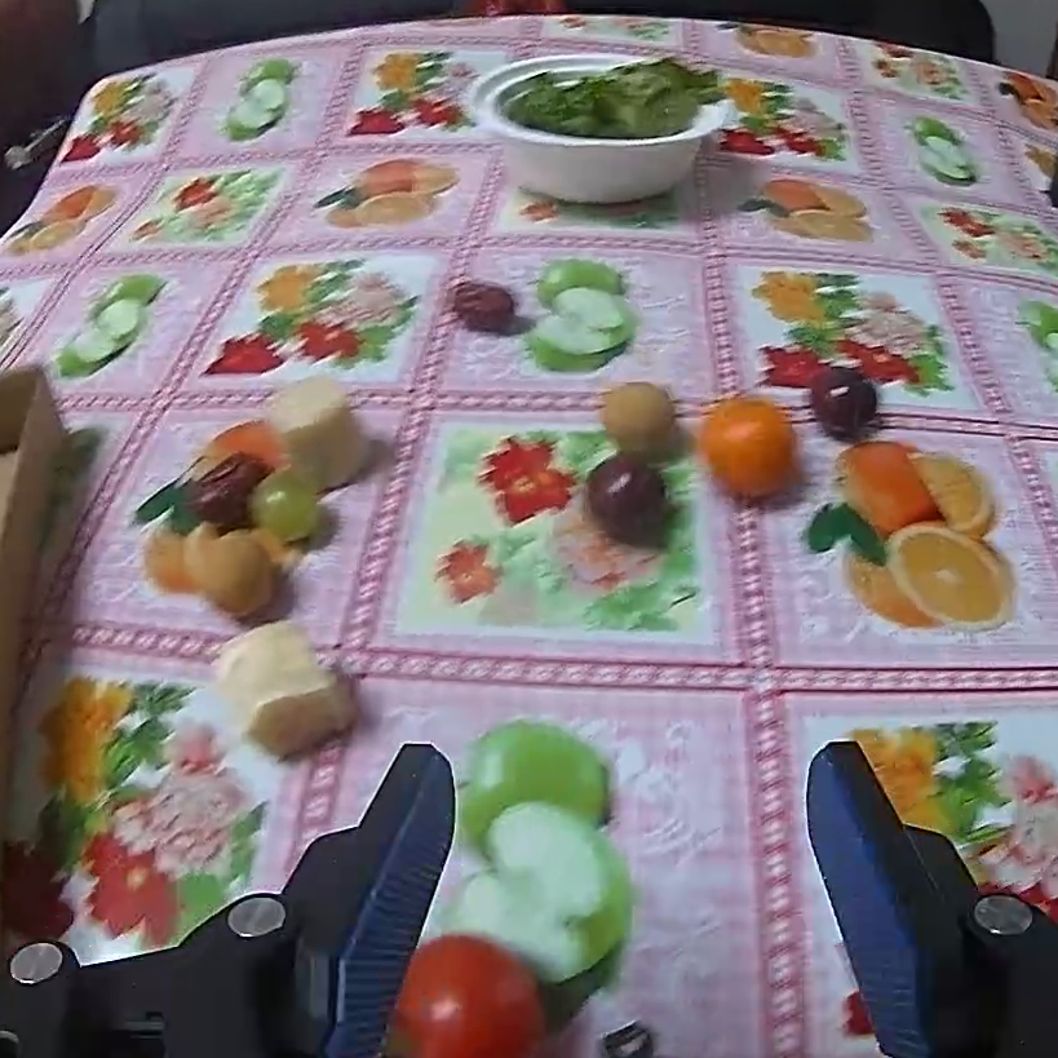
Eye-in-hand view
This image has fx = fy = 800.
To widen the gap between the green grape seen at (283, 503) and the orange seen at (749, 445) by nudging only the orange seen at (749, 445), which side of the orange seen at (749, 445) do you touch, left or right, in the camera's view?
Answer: left
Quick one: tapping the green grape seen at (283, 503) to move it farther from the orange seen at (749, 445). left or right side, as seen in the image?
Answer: right
